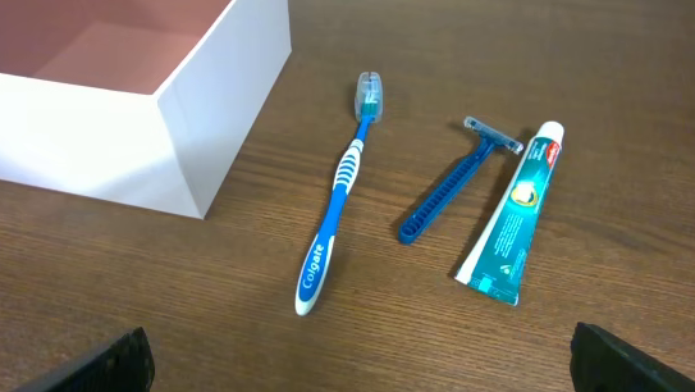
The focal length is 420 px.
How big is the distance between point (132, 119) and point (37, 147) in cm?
7.7

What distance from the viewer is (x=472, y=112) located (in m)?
0.329

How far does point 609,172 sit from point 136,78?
1.219 ft

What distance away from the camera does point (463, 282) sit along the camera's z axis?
23.0 centimetres

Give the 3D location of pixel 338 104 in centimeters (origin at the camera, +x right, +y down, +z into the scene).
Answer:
(-0.7, -7.3, 33.0)

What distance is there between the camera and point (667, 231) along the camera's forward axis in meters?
0.262

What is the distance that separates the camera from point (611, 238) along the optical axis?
0.843 feet

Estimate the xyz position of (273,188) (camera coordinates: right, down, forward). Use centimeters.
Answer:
(-4.9, -0.5, 27.4)

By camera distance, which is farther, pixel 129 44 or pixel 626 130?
pixel 129 44

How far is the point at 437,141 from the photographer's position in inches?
12.10

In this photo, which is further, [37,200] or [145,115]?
[37,200]

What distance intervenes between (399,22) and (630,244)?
286mm

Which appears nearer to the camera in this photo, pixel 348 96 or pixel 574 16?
pixel 348 96

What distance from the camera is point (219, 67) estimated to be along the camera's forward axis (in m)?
0.242

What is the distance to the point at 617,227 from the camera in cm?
26.3

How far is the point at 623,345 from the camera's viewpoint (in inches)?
3.17

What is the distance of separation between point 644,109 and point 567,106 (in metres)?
0.066

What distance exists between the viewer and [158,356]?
20.4 centimetres

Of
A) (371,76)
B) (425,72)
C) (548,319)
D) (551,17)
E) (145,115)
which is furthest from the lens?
(551,17)

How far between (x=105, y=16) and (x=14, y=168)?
200 mm

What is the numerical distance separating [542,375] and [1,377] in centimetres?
26.1

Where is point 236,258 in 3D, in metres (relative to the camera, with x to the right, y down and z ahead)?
(-0.064, 0.036, 0.240)

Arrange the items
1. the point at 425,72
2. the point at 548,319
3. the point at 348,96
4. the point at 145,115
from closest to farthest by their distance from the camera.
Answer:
1. the point at 145,115
2. the point at 548,319
3. the point at 348,96
4. the point at 425,72
